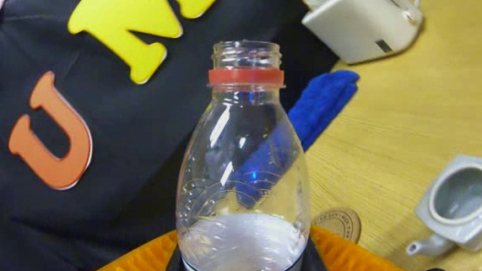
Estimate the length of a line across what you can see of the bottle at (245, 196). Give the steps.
True size ≈ 5.2 cm
Edges: (177, 196), (308, 196)
Size in the image = 308 − 177 = 131 px
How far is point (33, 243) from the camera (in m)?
0.522
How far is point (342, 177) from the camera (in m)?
0.320
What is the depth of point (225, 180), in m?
0.094
